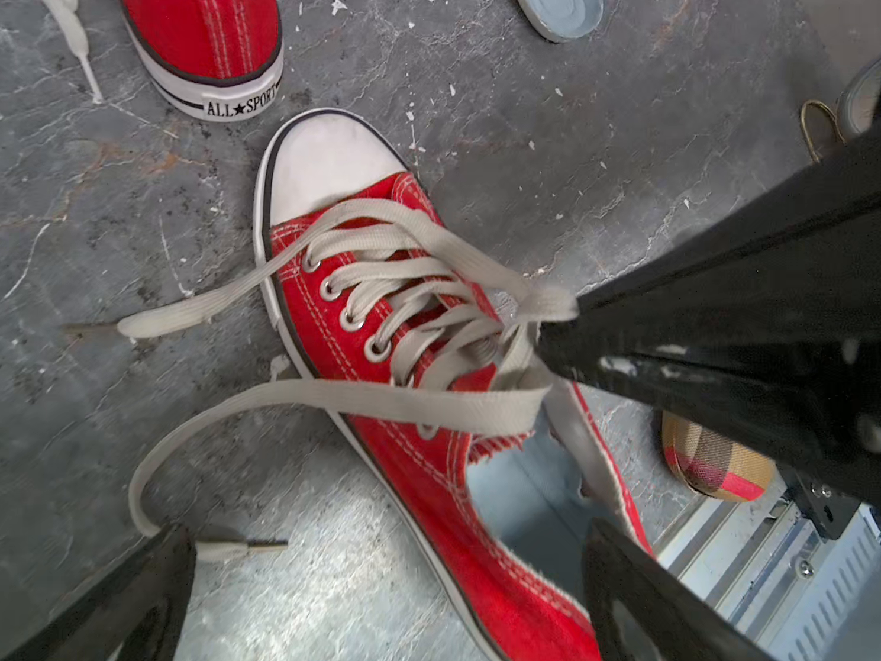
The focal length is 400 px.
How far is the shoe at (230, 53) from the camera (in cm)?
16.7
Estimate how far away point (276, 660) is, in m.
0.166
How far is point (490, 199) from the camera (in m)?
0.241
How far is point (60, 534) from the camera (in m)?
0.151
